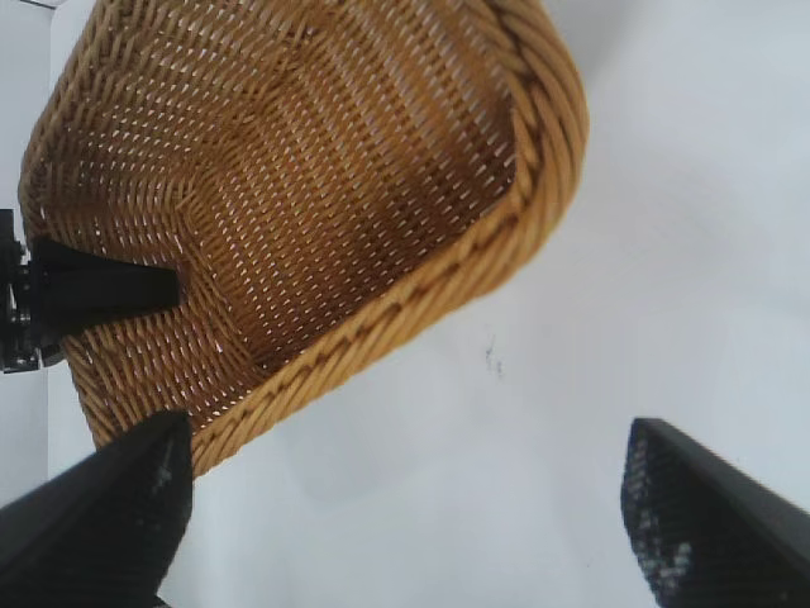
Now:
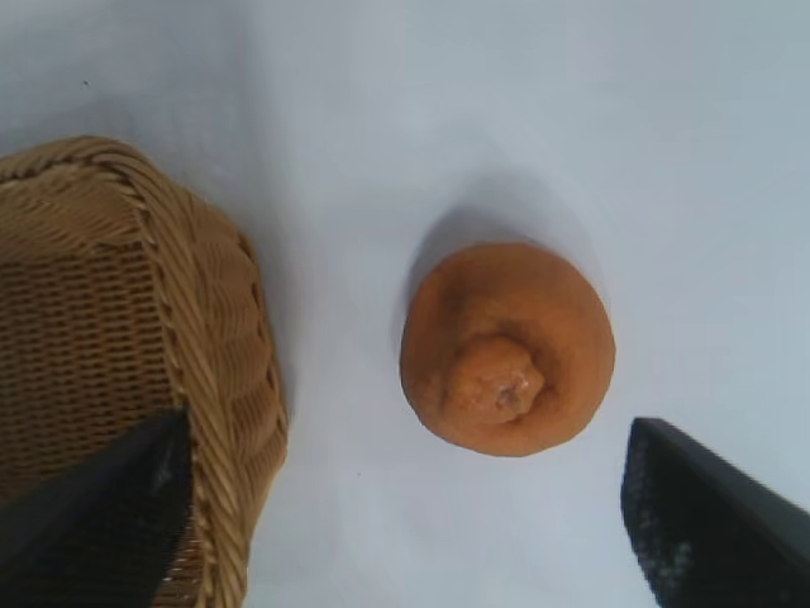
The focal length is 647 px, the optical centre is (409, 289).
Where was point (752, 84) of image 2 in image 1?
out of view
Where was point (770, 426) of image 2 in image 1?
out of view
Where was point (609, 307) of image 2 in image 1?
out of view
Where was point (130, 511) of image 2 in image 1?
on the gripper
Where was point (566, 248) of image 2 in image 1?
out of view
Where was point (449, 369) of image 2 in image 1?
out of view
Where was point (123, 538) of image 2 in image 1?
on the gripper
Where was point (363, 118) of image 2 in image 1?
out of view
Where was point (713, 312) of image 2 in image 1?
out of view
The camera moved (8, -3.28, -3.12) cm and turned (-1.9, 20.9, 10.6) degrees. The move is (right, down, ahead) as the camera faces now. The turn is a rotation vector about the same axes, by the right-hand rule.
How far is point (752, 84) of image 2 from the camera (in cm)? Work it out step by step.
Same point in image 1: out of view, so can't triangulate
Estimated depth ≈ 24.5 cm
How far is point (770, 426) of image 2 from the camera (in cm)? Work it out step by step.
Same point in image 1: out of view, so can't triangulate
Estimated depth ≈ 25.3 cm
